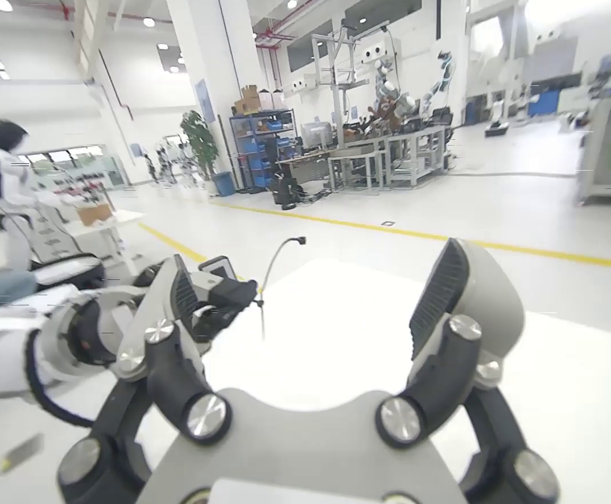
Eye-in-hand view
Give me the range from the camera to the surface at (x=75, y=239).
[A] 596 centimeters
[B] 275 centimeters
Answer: B
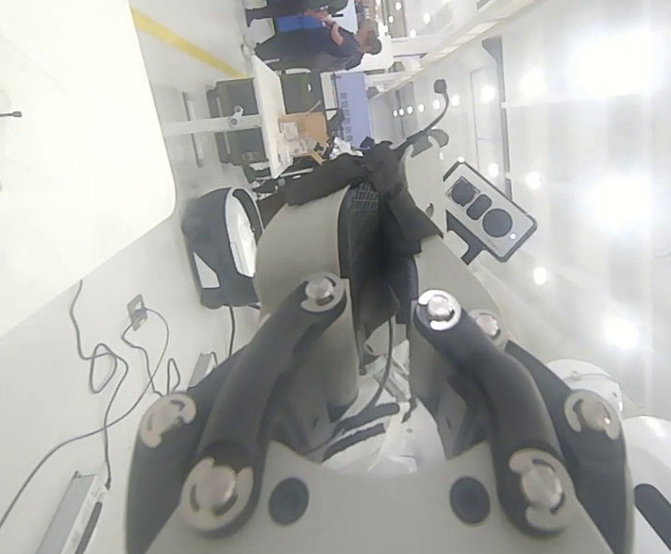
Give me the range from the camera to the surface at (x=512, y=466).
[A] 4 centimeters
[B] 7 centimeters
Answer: B
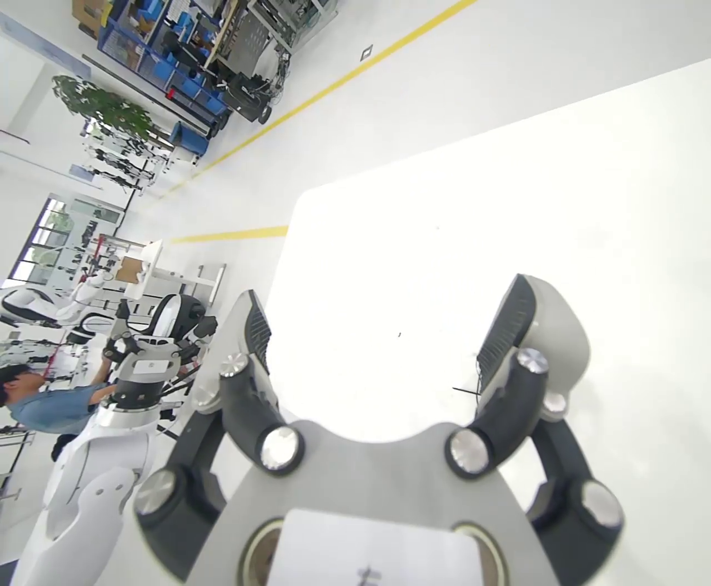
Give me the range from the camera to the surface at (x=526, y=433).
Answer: 6 centimeters.
